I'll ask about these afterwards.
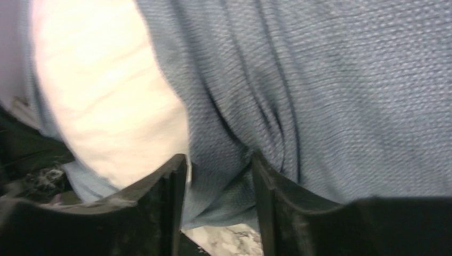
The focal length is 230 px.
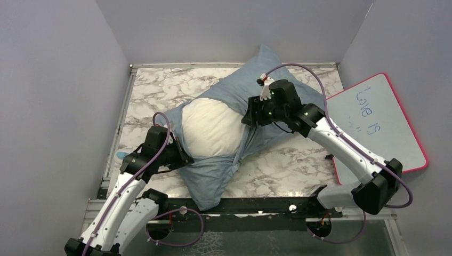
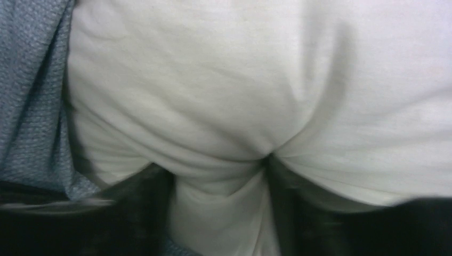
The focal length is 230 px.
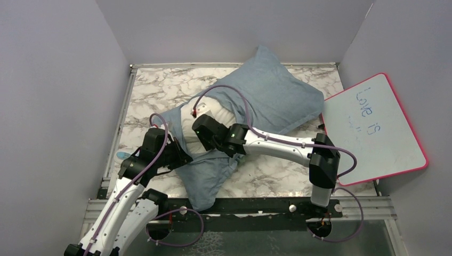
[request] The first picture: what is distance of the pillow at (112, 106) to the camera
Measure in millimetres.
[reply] Estimated at 185 mm.
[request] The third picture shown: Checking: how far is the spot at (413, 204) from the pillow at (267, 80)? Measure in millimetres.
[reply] approx 70 mm
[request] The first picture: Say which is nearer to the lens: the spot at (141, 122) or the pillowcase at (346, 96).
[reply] That's the pillowcase at (346, 96).
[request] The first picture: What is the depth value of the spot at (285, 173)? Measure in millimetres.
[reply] Roughly 135 mm from the viewpoint.
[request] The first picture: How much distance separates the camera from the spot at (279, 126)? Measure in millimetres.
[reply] The depth is 130 mm.
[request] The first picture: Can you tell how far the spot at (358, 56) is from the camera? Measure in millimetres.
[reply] 103 mm.
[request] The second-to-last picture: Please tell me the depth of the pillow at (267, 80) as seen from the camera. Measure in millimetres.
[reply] The depth is 96 mm.
